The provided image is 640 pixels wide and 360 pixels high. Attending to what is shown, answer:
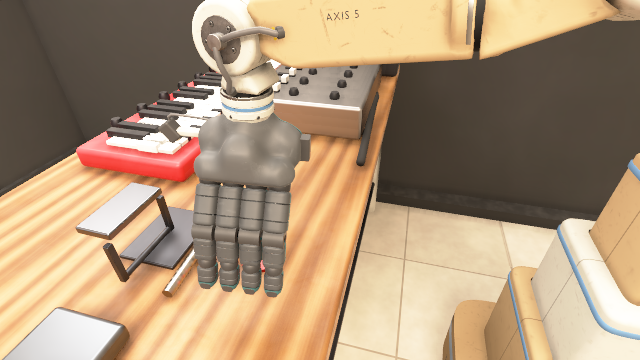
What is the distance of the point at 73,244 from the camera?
0.57 meters

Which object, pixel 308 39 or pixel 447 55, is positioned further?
pixel 308 39

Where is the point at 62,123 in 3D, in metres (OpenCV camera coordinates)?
(-1.633, -0.358, 2.135)

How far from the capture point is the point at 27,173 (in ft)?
6.48

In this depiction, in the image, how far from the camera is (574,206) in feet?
5.42

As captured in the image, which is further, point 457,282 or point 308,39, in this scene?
point 457,282

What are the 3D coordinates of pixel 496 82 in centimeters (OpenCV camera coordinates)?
(75.2, -41.5, 143.4)

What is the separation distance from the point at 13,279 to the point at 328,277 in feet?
1.57

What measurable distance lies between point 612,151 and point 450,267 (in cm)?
86.8

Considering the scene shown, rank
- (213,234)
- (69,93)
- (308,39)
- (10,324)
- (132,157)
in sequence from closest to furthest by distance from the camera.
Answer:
(308,39), (213,234), (10,324), (132,157), (69,93)

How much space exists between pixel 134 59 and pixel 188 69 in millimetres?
329

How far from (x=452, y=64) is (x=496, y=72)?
0.594ft

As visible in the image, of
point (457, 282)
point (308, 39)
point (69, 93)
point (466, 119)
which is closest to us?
point (308, 39)

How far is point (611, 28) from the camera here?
1.23m

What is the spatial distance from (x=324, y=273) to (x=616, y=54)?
4.857ft

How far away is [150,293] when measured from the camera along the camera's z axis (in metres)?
0.49

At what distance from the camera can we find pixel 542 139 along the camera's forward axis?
1515mm

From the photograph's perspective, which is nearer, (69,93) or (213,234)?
(213,234)

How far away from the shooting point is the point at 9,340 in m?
0.43

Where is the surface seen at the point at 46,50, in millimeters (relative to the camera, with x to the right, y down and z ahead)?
(-1600, -758, 1969)

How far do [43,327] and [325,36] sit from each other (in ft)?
1.56

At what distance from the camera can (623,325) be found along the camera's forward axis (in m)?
0.53

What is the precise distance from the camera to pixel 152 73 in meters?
1.86
